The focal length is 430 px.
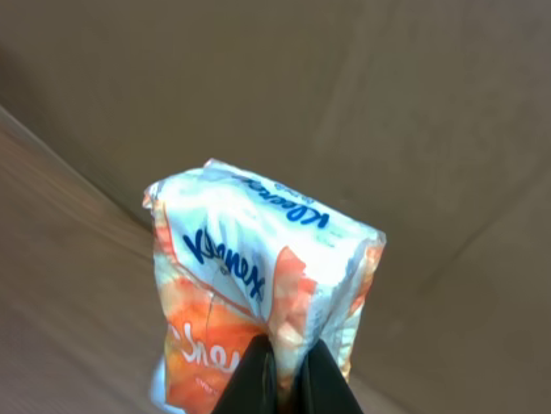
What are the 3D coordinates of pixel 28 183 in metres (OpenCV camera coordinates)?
(-0.325, -0.031, 0.572)

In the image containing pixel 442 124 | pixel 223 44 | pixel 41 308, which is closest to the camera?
pixel 442 124

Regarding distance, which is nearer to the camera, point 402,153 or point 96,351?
point 402,153

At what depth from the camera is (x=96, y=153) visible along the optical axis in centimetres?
55.9

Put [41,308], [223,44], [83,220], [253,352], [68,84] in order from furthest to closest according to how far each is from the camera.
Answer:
[83,220]
[68,84]
[41,308]
[223,44]
[253,352]

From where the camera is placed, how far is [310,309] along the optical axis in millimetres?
85

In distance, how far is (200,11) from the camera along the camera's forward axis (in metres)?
0.33

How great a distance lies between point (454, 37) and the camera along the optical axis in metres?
0.24

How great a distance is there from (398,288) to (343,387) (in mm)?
329

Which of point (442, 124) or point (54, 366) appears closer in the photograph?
point (442, 124)

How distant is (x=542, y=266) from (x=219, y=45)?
292 mm

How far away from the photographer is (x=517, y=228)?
0.924ft

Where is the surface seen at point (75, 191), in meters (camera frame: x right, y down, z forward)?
(-0.266, -0.021, 0.577)

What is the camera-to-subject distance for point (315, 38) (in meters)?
0.29

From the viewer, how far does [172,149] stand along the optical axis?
1.504 feet

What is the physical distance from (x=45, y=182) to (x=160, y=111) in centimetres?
24.8

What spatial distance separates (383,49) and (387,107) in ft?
0.13

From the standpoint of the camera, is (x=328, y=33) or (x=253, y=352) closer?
(x=253, y=352)

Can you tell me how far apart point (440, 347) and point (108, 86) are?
1.411 ft

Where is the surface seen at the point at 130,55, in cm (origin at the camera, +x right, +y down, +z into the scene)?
(-13.9, -14.5, 41.3)

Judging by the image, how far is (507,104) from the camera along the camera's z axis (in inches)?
9.53

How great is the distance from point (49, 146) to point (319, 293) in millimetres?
636

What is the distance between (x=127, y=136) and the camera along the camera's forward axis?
0.49 metres
